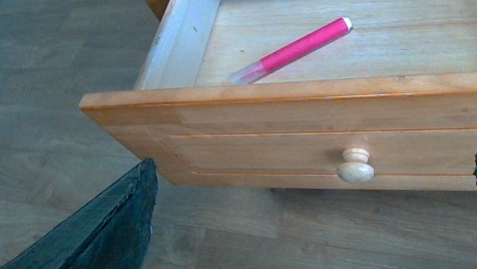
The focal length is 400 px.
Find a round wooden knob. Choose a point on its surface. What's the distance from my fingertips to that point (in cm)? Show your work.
Where the fingertips would meet: pixel (311, 168), depth ≈ 10.0 cm
Round wooden knob: pixel (356, 170), depth ≈ 26.8 cm
Forward = object depth - fingertip depth = 26.8 - 10.0 = 16.8 cm
Right of the fingertips ≈ 4.3 cm
Down from the fingertips ≈ 3.9 cm
Total distance = √(forward² + right² + down²) = √(16.8² + 4.3² + 3.9²) = 17.8 cm
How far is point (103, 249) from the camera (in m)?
0.075
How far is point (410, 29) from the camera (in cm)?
38.1
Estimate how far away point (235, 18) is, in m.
0.454
